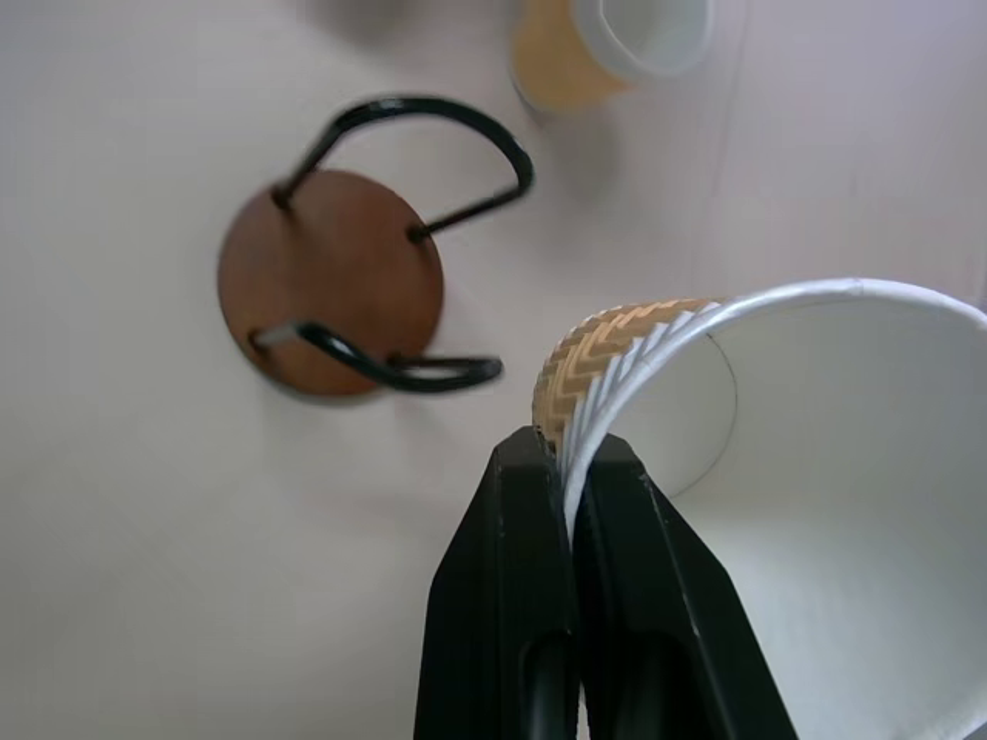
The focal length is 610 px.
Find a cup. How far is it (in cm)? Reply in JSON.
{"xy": [580, 53], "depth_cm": 27.6}
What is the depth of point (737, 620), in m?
0.060
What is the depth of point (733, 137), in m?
0.448
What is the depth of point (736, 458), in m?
0.135
